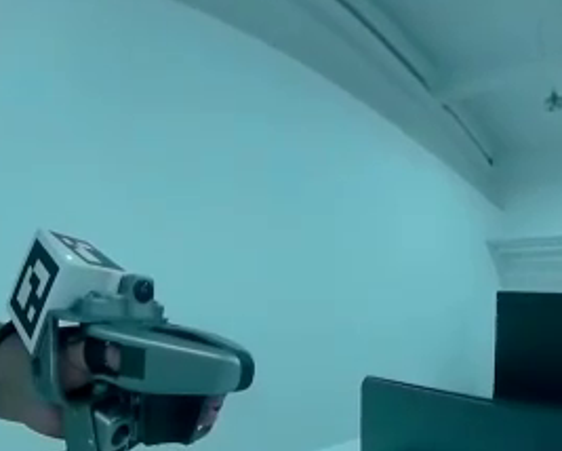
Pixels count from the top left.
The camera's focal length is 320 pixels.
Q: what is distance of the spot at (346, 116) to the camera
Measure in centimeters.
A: I'd say 206 cm.
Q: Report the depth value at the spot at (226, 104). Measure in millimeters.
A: Depth: 1659 mm.
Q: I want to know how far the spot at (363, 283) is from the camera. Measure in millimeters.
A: About 1830 mm from the camera.
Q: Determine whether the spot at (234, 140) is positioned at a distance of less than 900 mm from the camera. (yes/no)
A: no
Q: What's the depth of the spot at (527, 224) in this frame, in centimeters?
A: 282 cm.
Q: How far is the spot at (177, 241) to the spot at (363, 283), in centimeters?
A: Roughly 101 cm in a straight line.
